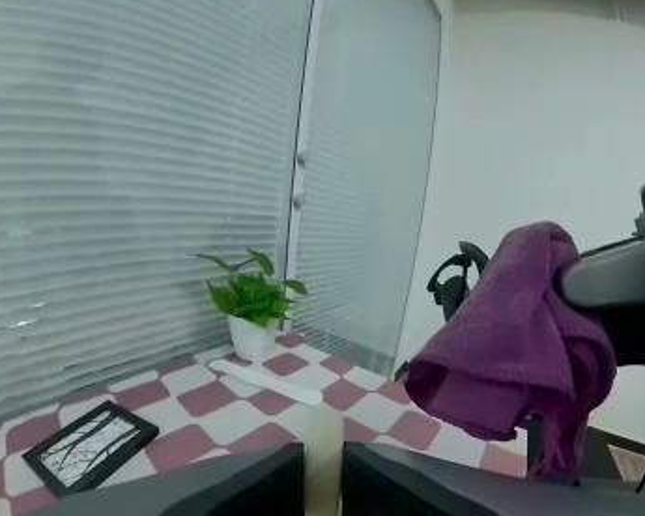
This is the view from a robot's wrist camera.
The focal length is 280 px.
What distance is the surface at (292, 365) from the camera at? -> It's roughly 52.8cm from the lens.
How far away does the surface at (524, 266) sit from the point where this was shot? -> 12.9cm.
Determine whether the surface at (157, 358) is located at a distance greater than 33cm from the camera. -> Yes
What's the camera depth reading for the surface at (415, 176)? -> 136.3cm from the camera.
